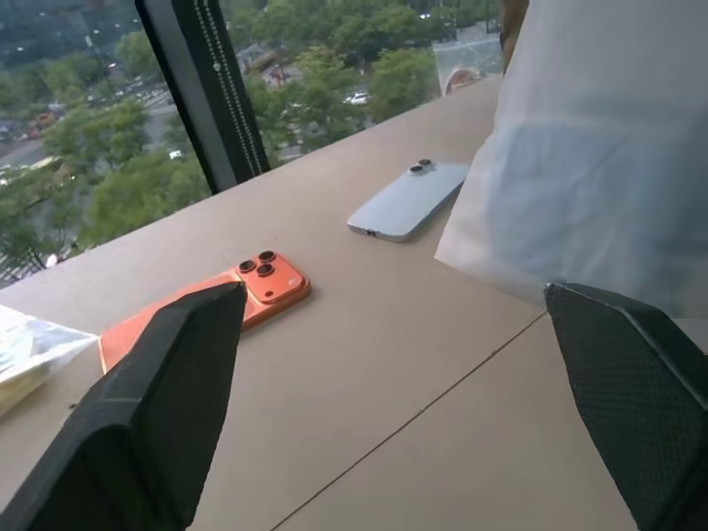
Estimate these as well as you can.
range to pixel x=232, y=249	0.445 metres
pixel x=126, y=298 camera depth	0.412 metres
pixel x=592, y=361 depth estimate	0.083 metres
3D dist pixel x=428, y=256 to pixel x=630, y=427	0.298 metres
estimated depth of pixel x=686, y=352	0.066 metres
